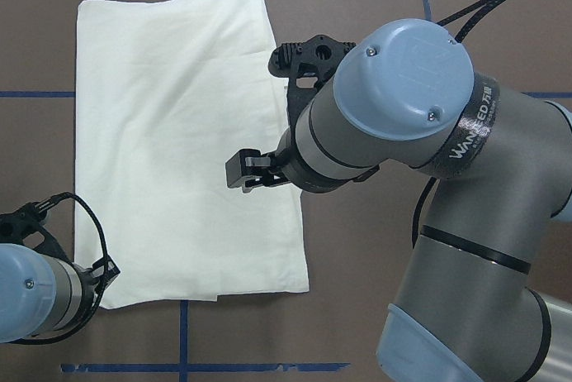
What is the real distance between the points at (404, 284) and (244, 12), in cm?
62.4
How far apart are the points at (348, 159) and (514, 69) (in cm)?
64.0
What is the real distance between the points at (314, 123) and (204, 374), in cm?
44.2
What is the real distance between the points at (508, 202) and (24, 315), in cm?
35.6
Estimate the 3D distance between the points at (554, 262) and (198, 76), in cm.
58.1
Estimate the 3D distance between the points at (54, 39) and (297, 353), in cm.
60.6
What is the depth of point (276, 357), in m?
0.763
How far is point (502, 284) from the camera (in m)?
0.381
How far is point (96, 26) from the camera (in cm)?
92.4
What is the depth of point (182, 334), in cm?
77.4
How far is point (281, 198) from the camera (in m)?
0.828
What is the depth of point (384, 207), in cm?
83.9
